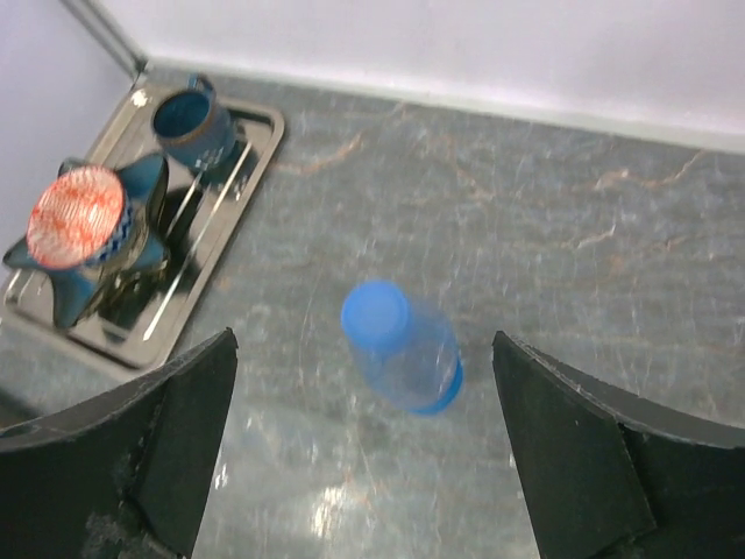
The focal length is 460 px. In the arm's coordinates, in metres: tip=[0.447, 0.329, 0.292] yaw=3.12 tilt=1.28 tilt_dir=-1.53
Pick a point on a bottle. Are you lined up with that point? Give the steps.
Bottle: at (399, 337)
Spot straight below the gripper: (419, 410)
Gap right in the picture ≈ 0.004 m
Gap up in the picture ≈ 0.018 m
Picture right, in the arm's axes = (cos(yaw), sin(yaw)) = (cos(3.12), sin(3.12)) = (-1.000, 0.022)
Picture up, in the arm's axes = (-sin(yaw), cos(yaw)) = (-0.022, -1.000)
Move = gap right · picture right + gap up · picture up = 0.004 · (-1.000, 0.022) + 0.018 · (-0.022, -1.000) = (-0.004, -0.018) m
Goal = tip + move = (0.447, 0.329) + (-0.004, -0.018) = (0.443, 0.311) m
Distance to move = √((-0.004)² + (-0.018)²) = 0.018 m
Lined up (within 0.02 m)? 0.018 < 0.02, so yes
